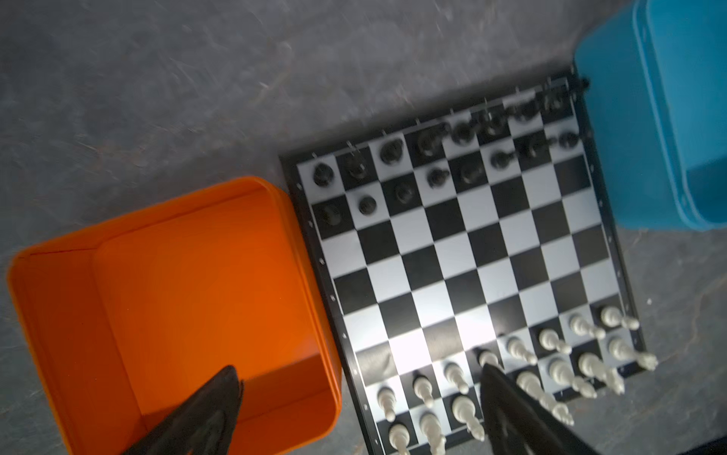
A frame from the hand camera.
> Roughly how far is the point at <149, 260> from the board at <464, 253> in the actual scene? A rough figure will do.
About 28 cm
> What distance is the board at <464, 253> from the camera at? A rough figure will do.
About 23 cm
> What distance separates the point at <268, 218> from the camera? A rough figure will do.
About 23 cm
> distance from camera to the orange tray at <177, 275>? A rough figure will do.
About 22 cm
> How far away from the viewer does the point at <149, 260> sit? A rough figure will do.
About 22 cm
